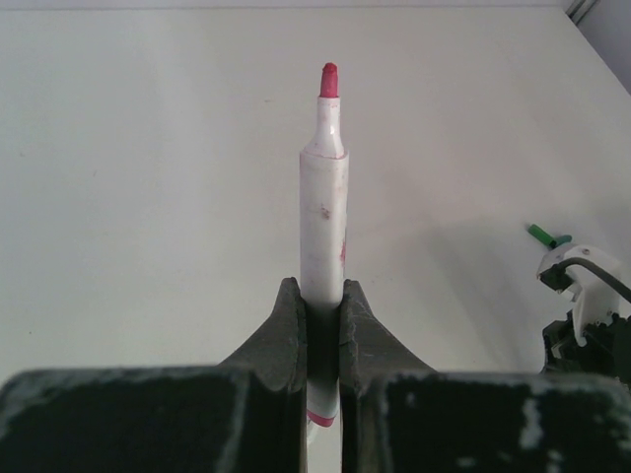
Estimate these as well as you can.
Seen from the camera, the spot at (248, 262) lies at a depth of 43.3 centimeters.
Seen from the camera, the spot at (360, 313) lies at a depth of 10.8 centimeters.
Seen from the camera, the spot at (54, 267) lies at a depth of 39.1 centimeters.
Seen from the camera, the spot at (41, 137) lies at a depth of 44.7 centimeters.
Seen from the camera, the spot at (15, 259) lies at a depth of 38.6 centimeters.
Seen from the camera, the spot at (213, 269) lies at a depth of 42.2 centimeters.
